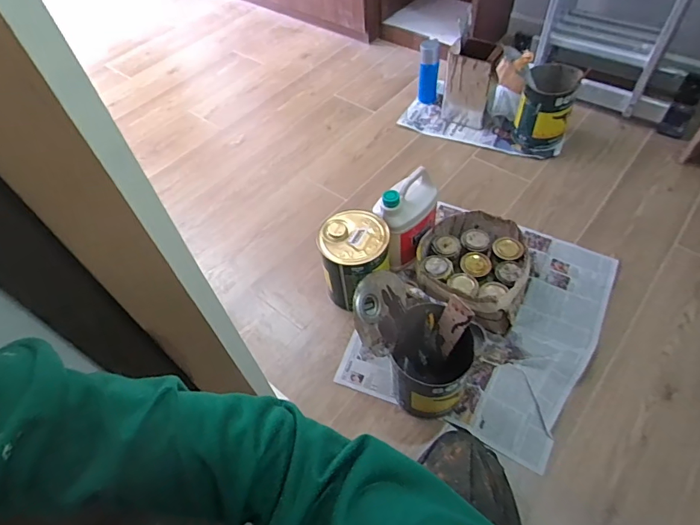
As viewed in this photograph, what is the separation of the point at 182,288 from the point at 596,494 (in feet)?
2.904

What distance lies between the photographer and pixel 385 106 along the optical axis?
5.350ft

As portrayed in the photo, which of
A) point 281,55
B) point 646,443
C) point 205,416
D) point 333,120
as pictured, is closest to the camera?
point 205,416

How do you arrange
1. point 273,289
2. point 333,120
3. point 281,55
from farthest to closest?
point 281,55
point 333,120
point 273,289

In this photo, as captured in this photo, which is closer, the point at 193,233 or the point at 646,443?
the point at 646,443

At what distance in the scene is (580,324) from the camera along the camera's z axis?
1.057 metres

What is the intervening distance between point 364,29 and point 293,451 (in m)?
1.954

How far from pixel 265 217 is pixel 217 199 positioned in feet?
0.651

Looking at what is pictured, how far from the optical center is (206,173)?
1.482 metres

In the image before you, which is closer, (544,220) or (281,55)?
(544,220)

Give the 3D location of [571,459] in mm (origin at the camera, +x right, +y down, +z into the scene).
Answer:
(455, 403, 897)

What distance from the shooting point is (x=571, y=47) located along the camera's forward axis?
1594 millimetres

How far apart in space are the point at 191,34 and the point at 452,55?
4.345ft

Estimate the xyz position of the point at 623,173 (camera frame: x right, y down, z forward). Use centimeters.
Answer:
(82.8, -26.9, 132.4)

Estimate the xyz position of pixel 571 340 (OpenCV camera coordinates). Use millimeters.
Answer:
(524, 185, 1036)

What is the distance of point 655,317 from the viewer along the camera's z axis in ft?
3.474

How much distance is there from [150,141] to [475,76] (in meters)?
1.172

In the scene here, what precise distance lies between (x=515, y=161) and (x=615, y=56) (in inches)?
22.77

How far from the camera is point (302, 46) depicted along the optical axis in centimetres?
196.8

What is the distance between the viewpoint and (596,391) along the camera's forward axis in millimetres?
977

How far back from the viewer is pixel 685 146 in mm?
1410

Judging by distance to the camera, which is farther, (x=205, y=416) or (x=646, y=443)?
(x=646, y=443)

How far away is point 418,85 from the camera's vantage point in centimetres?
163.9
